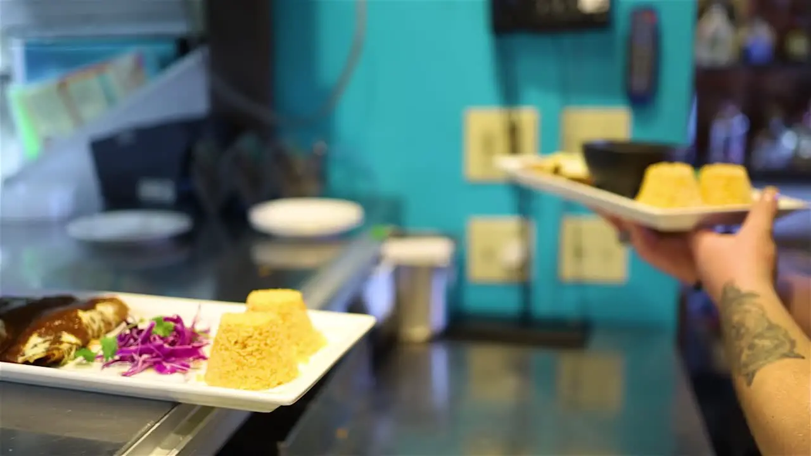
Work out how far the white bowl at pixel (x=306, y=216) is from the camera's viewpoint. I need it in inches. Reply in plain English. The range from the camera to the white bowl at pixel (x=306, y=216) is 80.7 in.
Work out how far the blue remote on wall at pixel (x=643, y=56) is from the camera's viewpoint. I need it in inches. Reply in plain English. The range from the camera to the blue remote on wall at pixel (x=643, y=56) is 81.2 in.
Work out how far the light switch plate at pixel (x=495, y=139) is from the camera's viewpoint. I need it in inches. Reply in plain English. The range from the camera to the light switch plate at pixel (x=495, y=139) is 85.1 in.
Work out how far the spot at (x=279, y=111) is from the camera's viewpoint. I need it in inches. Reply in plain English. The range from the camera to the spot at (x=279, y=111) is 88.4 in.
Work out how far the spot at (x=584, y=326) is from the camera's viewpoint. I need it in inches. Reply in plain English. The range from the camera to the spot at (x=584, y=326) is 85.6 in.
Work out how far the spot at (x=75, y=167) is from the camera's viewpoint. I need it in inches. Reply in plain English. The range from the camera to the spot at (x=75, y=167) is 83.1 in.
